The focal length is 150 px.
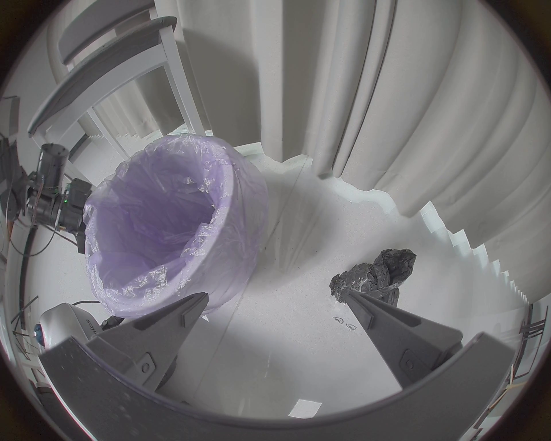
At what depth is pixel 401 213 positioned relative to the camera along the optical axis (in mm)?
373

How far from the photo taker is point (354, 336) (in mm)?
259

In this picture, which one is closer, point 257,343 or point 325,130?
point 257,343

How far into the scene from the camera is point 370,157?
0.31 m

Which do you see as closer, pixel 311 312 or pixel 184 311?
pixel 184 311

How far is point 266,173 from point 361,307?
1.489 feet

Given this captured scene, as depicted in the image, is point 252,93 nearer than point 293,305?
No

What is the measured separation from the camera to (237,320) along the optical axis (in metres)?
0.28

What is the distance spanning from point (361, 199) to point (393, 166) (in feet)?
0.46

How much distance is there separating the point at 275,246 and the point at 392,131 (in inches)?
14.59

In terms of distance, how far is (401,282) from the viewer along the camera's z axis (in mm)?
155

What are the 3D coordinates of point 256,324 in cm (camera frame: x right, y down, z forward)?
(-4.1, 22.0, 28.1)

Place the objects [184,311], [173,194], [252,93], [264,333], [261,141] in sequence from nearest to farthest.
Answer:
[184,311], [173,194], [264,333], [252,93], [261,141]

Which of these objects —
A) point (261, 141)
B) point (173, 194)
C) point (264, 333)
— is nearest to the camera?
point (173, 194)

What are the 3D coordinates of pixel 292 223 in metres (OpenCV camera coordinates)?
(0.046, 0.005, 0.389)

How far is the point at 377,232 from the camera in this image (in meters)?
0.38

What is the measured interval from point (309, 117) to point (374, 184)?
26.1 cm

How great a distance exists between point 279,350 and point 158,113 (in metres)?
0.96

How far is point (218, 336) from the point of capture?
26.3cm

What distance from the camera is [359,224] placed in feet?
1.27

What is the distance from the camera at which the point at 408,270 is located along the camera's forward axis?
15.5cm

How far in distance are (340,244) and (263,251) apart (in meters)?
0.20

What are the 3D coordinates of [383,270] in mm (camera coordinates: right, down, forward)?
(161, 72, 186)
